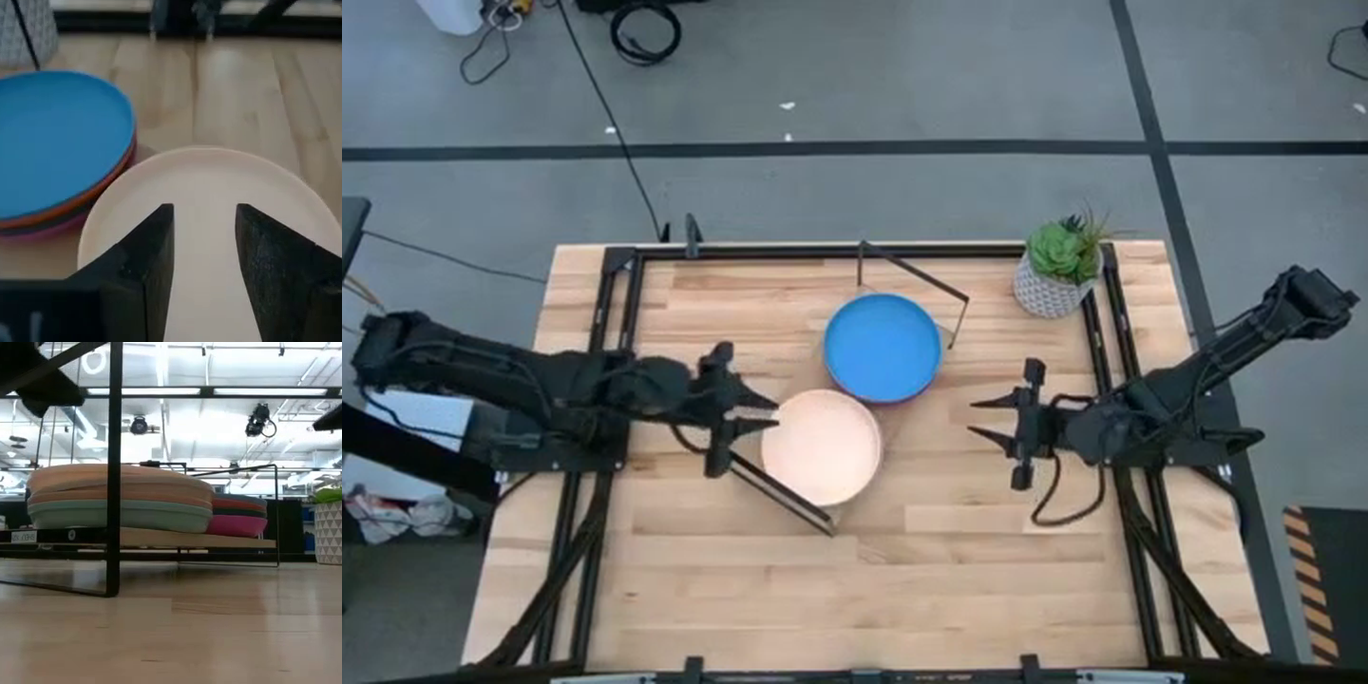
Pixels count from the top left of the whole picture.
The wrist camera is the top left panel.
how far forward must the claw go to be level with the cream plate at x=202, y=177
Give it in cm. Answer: That'd be 19.0cm.
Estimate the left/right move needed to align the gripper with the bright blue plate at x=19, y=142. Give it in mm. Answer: Approximately 174mm left.
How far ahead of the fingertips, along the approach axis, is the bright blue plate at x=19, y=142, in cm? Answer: The bright blue plate at x=19, y=142: 21.6cm.
